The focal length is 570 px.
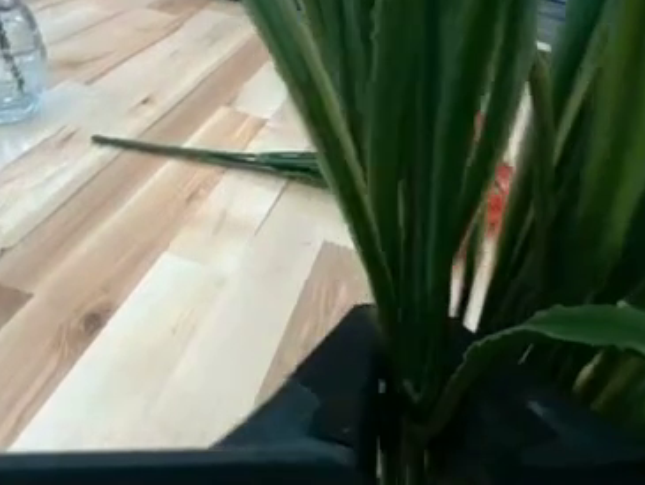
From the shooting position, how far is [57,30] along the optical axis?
582 mm

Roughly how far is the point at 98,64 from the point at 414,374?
21.05 inches

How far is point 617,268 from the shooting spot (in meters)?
0.08

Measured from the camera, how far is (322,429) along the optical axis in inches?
2.47

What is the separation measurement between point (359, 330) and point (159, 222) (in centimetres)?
30.6

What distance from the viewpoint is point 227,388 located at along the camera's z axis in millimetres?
288

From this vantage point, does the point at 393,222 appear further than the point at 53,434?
No

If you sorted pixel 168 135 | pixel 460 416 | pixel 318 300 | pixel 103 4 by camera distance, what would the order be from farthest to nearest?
1. pixel 103 4
2. pixel 168 135
3. pixel 318 300
4. pixel 460 416

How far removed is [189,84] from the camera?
21.28 inches

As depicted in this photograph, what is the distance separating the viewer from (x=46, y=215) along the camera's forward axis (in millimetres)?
363

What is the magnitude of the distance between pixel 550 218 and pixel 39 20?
0.64 meters

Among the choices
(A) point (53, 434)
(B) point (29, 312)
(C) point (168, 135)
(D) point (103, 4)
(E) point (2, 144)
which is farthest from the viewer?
(D) point (103, 4)

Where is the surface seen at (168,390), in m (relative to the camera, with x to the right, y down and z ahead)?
(-0.074, 0.071, 0.281)

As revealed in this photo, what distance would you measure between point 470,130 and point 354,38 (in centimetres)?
2.2

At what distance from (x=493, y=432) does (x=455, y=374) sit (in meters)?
0.01

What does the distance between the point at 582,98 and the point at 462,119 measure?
0.02 meters

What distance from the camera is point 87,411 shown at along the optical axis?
265 mm

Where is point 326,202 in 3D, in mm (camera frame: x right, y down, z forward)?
(3, -30, 428)

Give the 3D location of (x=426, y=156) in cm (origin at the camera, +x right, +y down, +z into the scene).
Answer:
(1.5, -1.2, 8.2)

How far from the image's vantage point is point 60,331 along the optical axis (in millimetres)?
297

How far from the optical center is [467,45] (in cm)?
7.7

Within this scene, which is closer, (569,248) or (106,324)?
(569,248)

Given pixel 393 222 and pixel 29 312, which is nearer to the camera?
pixel 393 222
